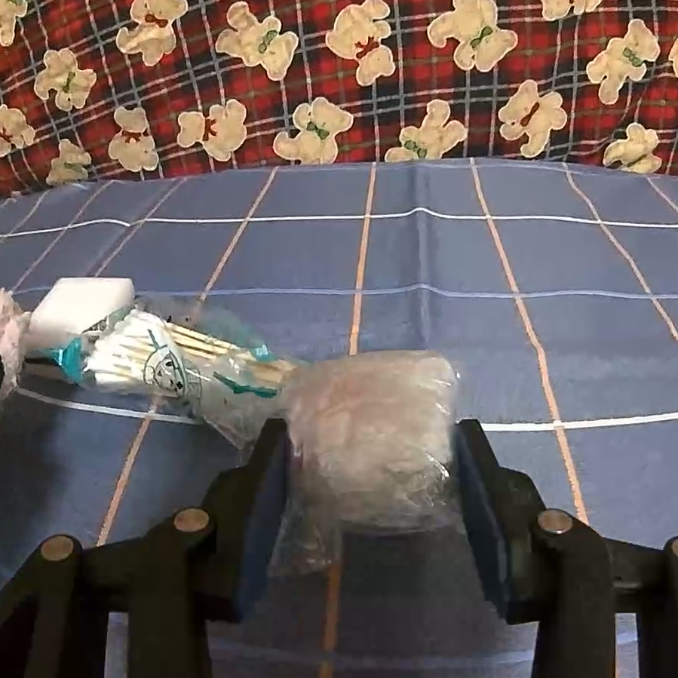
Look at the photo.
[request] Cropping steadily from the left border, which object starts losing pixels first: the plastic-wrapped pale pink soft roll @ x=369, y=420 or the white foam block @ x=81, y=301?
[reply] the white foam block
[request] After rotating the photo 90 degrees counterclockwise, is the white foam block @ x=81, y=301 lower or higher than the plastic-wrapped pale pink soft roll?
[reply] lower
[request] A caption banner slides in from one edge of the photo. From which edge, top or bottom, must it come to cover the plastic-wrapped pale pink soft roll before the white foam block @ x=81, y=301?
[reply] bottom
